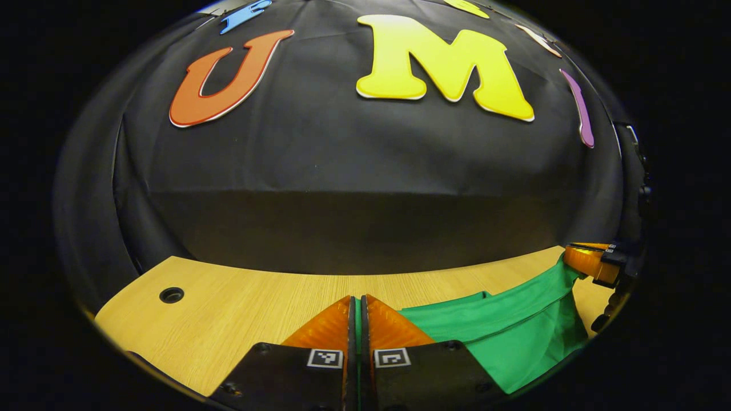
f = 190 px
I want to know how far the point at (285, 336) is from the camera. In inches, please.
Roughly 5.6 inches
